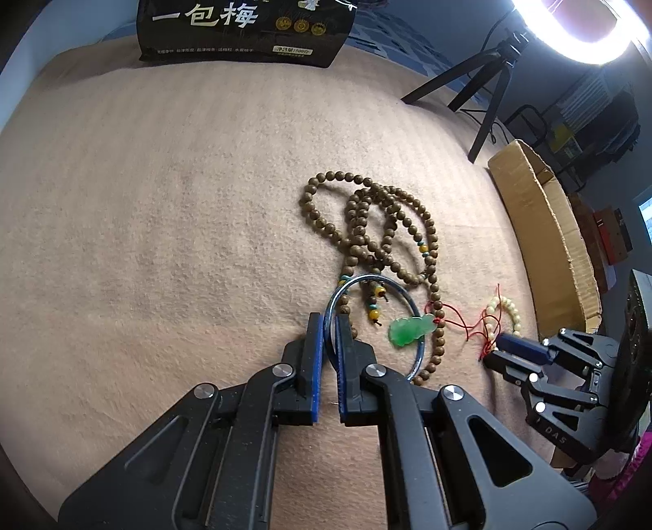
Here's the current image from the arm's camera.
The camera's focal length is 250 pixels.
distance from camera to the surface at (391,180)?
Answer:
19.2 cm.
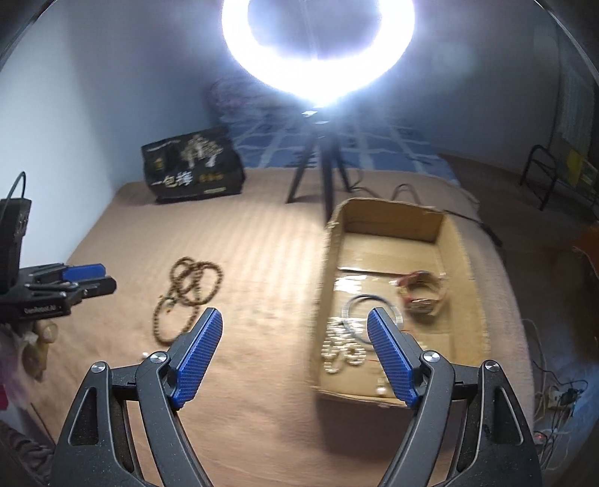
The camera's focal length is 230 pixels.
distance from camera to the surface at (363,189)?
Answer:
44.9 cm.
